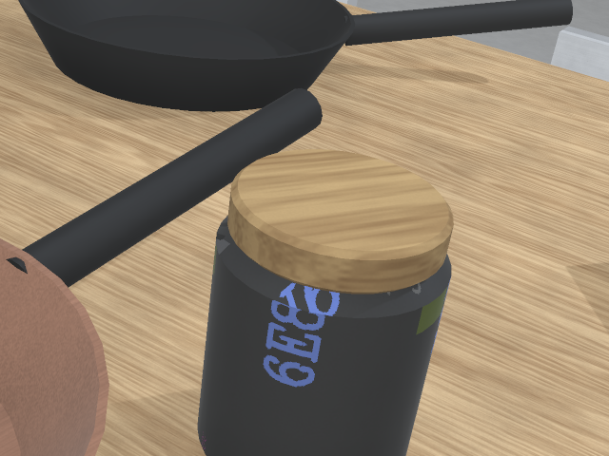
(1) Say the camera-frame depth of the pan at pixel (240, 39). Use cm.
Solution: About 72.6 cm.
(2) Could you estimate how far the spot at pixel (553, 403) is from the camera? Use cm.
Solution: That's 38.2 cm.
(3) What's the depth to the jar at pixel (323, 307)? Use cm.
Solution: Its depth is about 26.7 cm.
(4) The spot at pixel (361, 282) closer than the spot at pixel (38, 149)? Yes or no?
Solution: yes
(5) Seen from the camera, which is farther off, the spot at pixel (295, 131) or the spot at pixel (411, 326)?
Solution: The spot at pixel (295, 131) is more distant.
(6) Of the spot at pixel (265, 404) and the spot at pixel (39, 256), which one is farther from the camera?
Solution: The spot at pixel (39, 256) is the farther one.
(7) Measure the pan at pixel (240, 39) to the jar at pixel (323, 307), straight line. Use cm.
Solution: 49.4 cm
